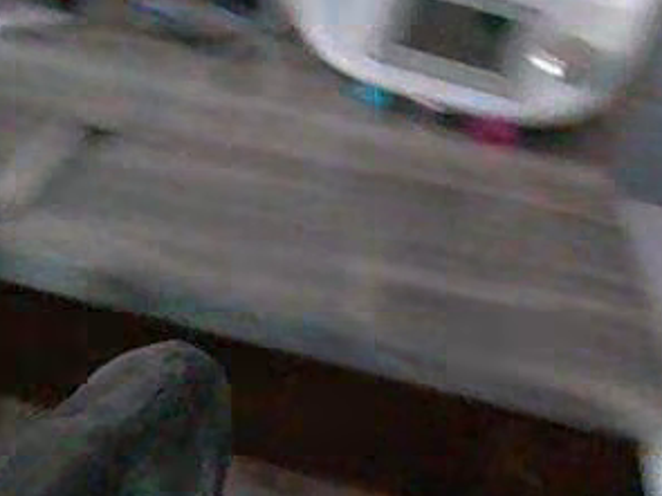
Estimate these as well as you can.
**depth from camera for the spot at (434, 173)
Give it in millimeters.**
550

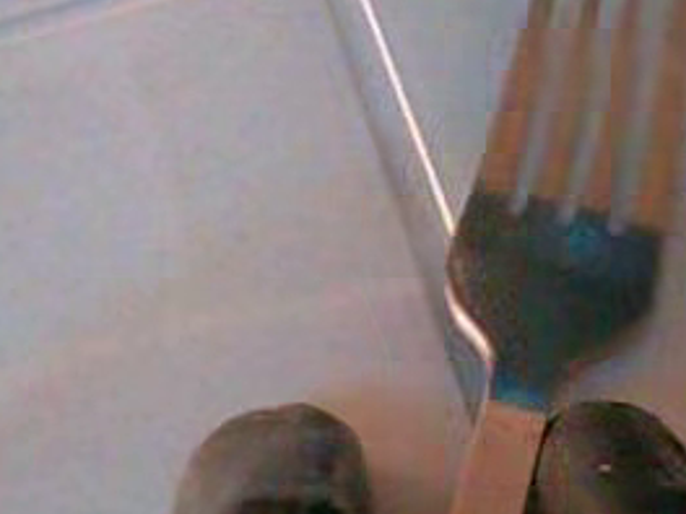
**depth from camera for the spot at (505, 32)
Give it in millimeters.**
137

